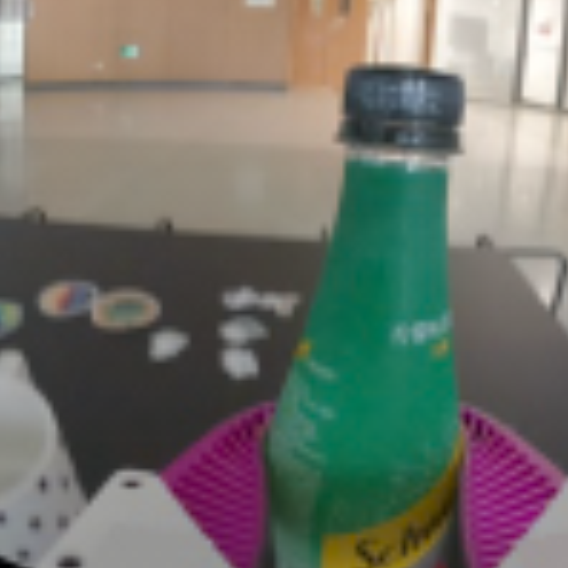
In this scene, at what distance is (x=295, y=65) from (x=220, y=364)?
260.32 inches

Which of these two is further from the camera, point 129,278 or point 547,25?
point 547,25

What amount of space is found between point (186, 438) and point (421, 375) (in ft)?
0.75

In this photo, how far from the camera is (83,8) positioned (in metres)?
6.18

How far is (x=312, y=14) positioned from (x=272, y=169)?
4.36 metres

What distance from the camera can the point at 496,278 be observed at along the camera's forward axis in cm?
50.5

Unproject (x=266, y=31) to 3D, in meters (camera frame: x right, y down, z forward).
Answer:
(-0.317, -3.336, 6.124)

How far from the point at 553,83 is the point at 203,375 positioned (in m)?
6.75

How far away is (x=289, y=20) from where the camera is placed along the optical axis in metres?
6.04

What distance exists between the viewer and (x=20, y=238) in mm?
560

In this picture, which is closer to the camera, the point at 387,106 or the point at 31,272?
the point at 387,106

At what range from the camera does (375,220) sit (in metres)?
0.10

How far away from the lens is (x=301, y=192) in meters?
2.42

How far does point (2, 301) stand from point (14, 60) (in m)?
8.15

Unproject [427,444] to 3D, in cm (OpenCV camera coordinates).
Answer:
(3.1, 3.7, 10.6)

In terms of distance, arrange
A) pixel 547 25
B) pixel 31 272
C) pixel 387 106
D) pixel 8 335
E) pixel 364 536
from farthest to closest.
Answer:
pixel 547 25
pixel 31 272
pixel 8 335
pixel 364 536
pixel 387 106

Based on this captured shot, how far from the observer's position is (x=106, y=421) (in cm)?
30.3

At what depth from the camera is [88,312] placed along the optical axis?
422mm

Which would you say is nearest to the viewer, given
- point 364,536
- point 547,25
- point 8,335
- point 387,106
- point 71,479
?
point 387,106

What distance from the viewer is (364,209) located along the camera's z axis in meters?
0.10

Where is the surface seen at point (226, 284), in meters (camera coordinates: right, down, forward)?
(-0.056, 0.001, 0.483)

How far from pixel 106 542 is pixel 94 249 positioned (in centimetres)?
49.9

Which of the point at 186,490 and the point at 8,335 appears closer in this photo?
the point at 186,490
